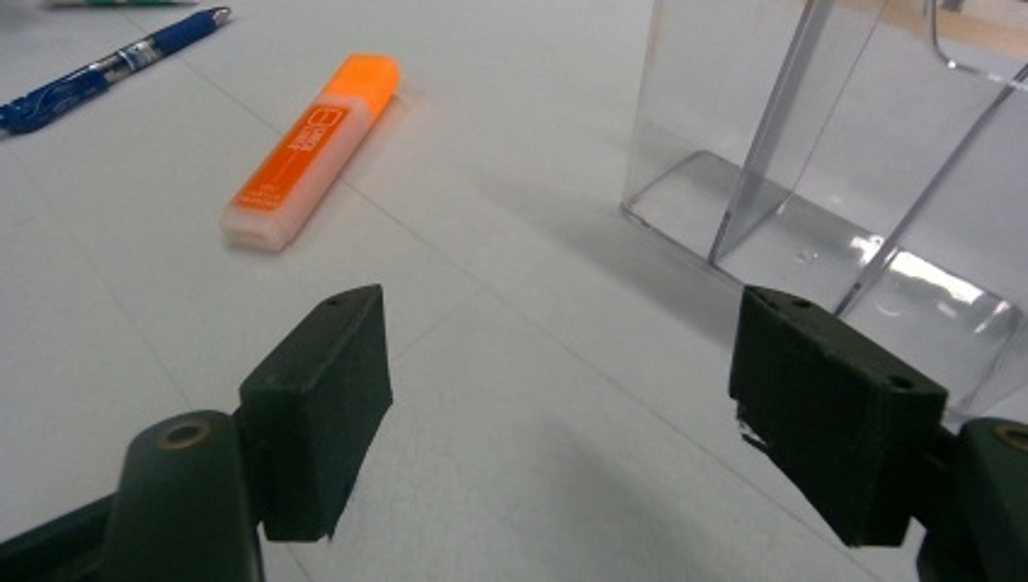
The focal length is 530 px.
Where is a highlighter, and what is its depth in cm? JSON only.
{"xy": [265, 214], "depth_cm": 18.7}
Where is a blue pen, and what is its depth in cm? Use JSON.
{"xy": [30, 112], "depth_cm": 24.7}
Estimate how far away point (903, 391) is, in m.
0.065
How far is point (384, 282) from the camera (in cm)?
18.5
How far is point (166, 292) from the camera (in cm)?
18.5
